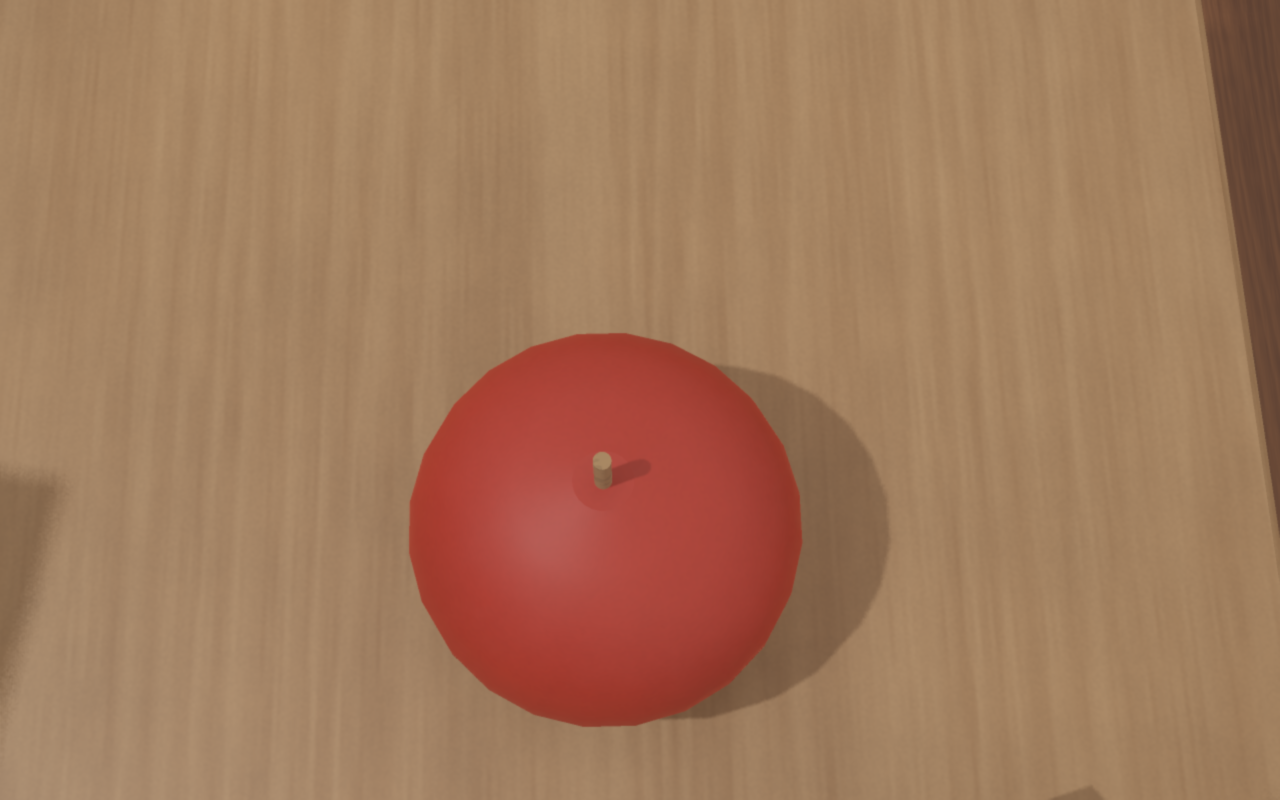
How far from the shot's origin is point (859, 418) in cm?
30.1

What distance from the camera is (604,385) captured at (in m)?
0.247

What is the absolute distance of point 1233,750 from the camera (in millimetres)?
283

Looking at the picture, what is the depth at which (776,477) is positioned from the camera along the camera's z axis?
25.2 centimetres

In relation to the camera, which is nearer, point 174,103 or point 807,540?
point 807,540

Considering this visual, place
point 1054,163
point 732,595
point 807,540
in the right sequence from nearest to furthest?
point 732,595, point 807,540, point 1054,163

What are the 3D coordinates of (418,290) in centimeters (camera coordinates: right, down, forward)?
(-4.0, -2.0, 30.8)

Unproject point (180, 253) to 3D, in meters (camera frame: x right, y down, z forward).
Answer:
(-0.084, -0.027, 0.310)

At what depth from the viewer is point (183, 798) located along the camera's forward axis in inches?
11.03

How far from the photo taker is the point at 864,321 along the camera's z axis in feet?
1.006

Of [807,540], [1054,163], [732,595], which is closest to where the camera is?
[732,595]

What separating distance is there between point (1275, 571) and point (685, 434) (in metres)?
0.117

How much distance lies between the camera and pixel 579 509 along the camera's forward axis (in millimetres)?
238

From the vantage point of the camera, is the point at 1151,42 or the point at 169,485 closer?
the point at 169,485

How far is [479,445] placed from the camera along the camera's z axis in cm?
24.6

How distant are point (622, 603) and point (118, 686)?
0.327ft

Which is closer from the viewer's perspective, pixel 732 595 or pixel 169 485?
pixel 732 595

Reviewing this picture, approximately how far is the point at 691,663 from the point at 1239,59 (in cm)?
100.9

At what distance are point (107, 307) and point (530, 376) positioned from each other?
0.098 m

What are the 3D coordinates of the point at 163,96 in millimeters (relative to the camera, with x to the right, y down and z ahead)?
(-89, -57, 320)

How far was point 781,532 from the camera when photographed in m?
0.251
